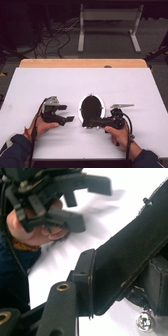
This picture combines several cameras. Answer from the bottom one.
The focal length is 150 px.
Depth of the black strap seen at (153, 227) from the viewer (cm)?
9.2 centimeters
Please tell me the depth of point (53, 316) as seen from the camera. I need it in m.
0.052 meters
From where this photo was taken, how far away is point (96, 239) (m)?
0.212 meters
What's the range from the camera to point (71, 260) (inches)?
9.2 inches
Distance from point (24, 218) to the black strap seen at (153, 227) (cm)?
15.6 centimeters
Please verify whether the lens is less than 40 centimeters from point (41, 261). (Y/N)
Y
